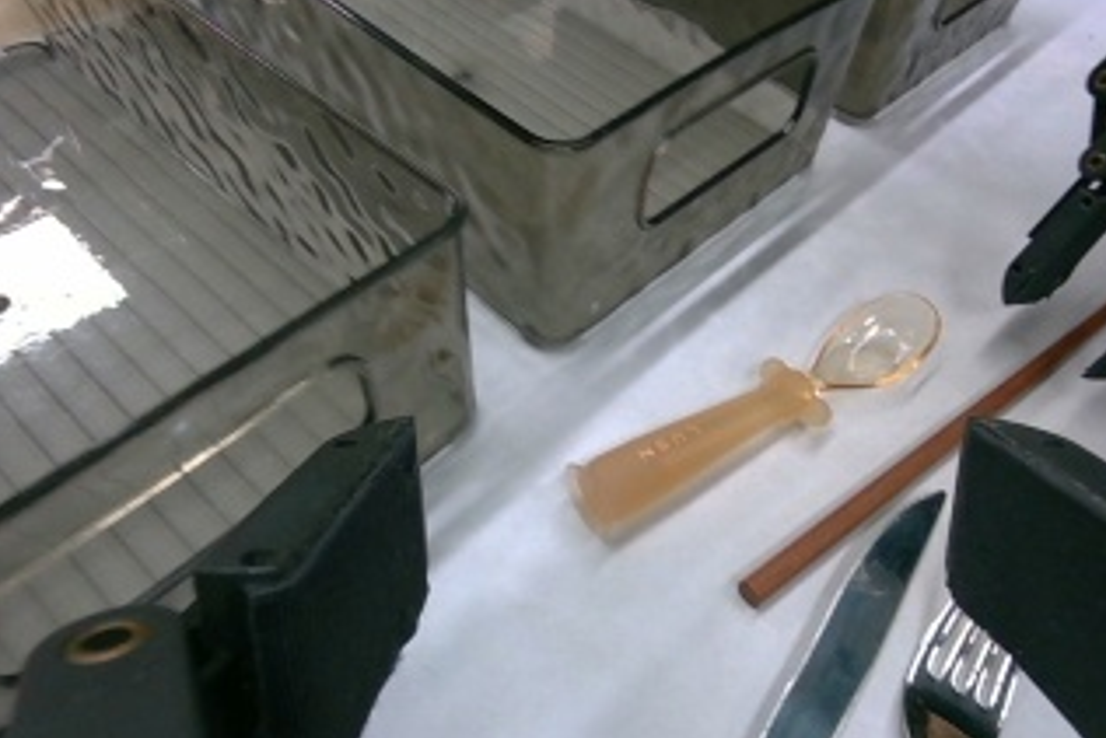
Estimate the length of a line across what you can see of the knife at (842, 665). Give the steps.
True size ≈ 1.4 cm
Edge pixels: (813, 651), (866, 677)
Size in the image = √((866 − 813)² + (677 − 651)²) = 59 px
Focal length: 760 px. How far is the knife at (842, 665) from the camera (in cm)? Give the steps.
Distance from the camera = focal length × true size ÷ size in the image = 760 × 1.4 ÷ 59 = 18.0 cm
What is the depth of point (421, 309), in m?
0.165
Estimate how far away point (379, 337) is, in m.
0.158
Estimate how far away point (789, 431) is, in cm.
22.8
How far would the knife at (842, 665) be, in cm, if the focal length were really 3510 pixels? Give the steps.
Distance from the camera = focal length × true size ÷ size in the image = 3510 × 1.4 ÷ 59 = 83.3 cm
